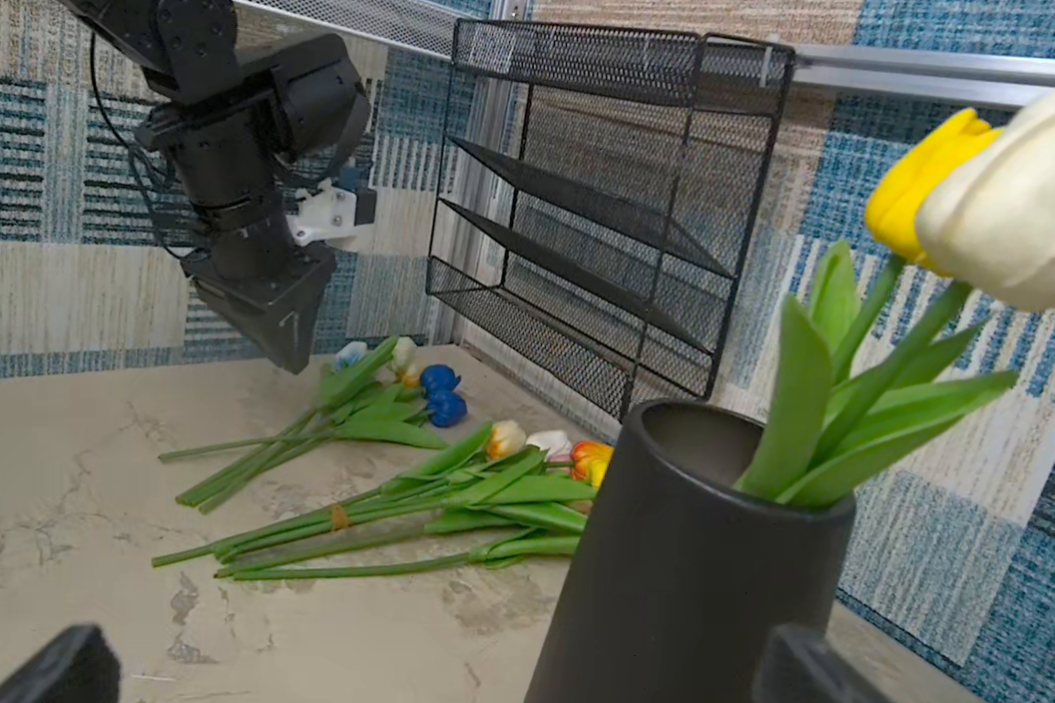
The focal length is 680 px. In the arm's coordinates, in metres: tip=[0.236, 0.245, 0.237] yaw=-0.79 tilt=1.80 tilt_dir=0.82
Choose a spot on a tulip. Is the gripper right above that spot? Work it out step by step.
Tulip: pixel (1036, 211)
Going straight down, the gripper lands: below the image
Gap right in the image: about 0.116 m
Gap up in the image: about 0.059 m
Image right, in the arm's axes = (cos(yaw), sin(yaw)) = (cos(-0.79), sin(-0.79)) = (0.704, -0.710)
Image up, in the arm's axes = (-sin(yaw), cos(yaw)) = (0.710, 0.704)
Move = gap right * image right + gap up * image up = 0.116 * (0.704, -0.710) + 0.059 * (0.710, 0.704) = (0.124, -0.041) m
New position = tip + move = (0.236, 0.245) + (0.124, -0.041) = (0.360, 0.204) m
Distance to move = sqrt(0.124^2 + (-0.041)^2) = 0.131 m
Lined up (within 0.02 m)? 0.131 >= 0.02, so no
